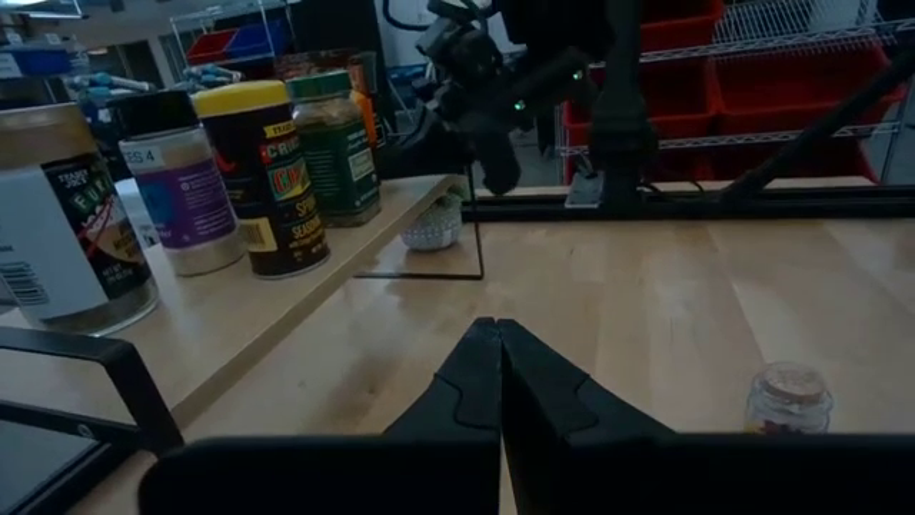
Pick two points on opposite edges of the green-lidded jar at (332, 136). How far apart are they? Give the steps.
Actual span ≈ 10.5 cm
Edges: (316, 74), (357, 224)
Apparent span = √((357 - 316)² + (224 - 74)²) = 156 px
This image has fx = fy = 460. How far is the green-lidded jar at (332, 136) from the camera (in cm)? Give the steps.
Distance from the camera = focal length · actual span / apparent span = 460 · 10.5 / 156 = 31.0 cm
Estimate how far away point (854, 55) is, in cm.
163.5
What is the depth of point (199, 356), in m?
0.209
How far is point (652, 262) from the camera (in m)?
0.552
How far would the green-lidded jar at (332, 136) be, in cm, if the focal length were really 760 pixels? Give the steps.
Distance from the camera = focal length · actual span / apparent span = 760 · 10.5 / 156 = 51.2 cm
